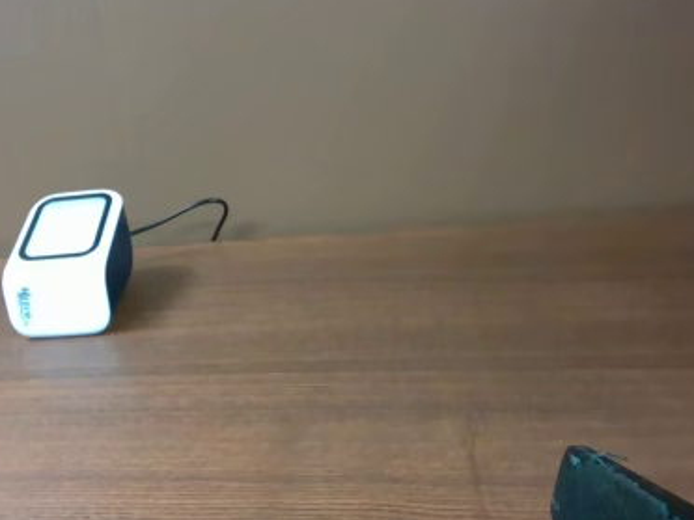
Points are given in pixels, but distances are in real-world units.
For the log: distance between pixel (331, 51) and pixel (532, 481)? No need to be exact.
410 millimetres
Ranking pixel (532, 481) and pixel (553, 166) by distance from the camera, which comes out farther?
Pixel (553, 166)
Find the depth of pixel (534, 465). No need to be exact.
344 millimetres
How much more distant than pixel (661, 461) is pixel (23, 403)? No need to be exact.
61 millimetres
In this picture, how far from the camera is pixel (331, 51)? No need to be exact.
572 millimetres
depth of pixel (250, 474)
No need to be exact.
341 millimetres
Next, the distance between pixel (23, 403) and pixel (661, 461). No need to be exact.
398 millimetres
